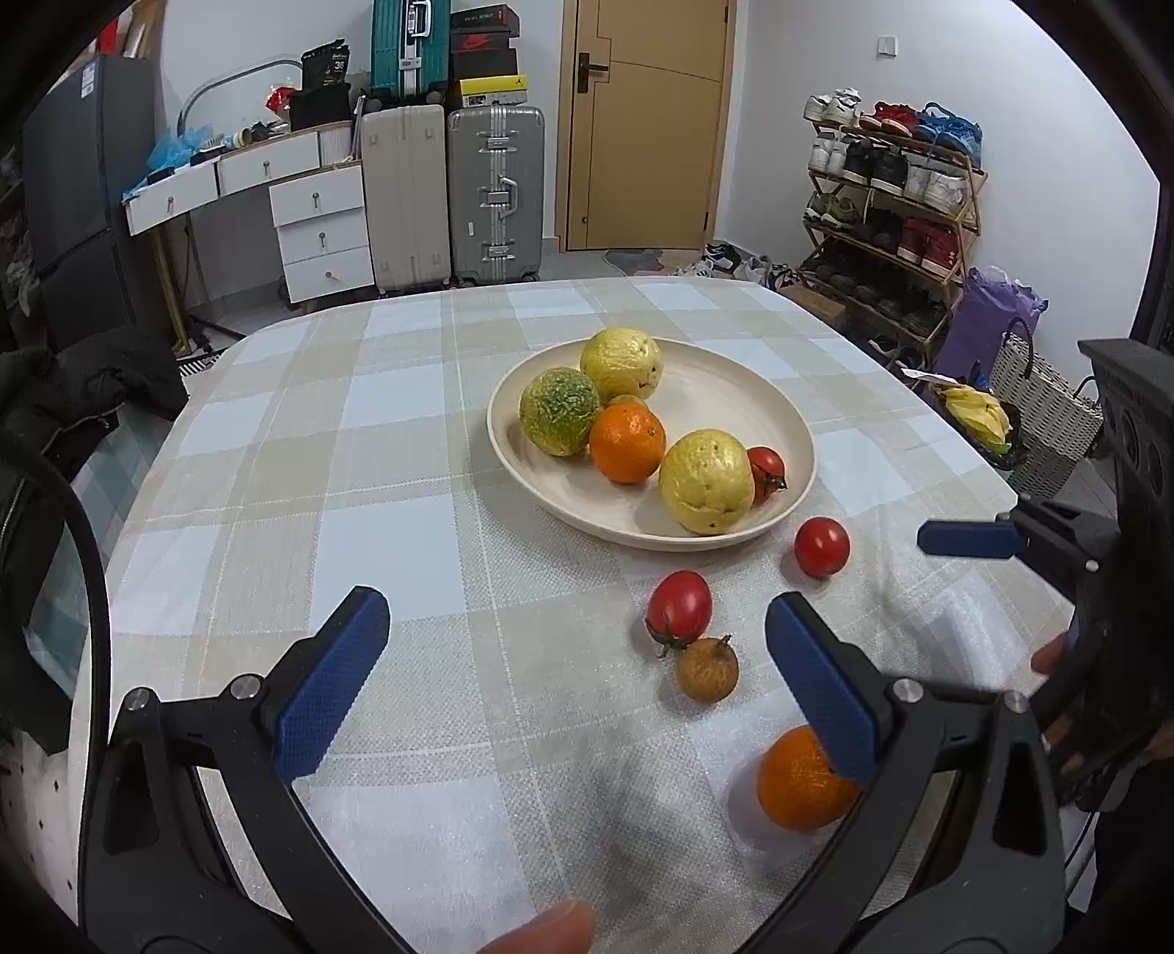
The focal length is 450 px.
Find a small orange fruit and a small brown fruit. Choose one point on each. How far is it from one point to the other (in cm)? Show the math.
Small orange fruit: pixel (625, 432), depth: about 22.2 cm
Small brown fruit: pixel (706, 667), depth: about 14.8 cm
Difference in the image plane: about 9.2 cm
Depth difference = 22.2 - 14.8 = 7.4 cm
Total distance = sqrt(difference in the image plane^2 + depth difference^2) = sqrt(9.2^2 + 7.4^2) = 11.8 cm
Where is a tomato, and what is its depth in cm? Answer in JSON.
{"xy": [821, 541], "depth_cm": 19.4}
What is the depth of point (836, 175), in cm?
112.6
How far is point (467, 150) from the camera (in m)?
1.25
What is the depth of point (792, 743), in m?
0.12
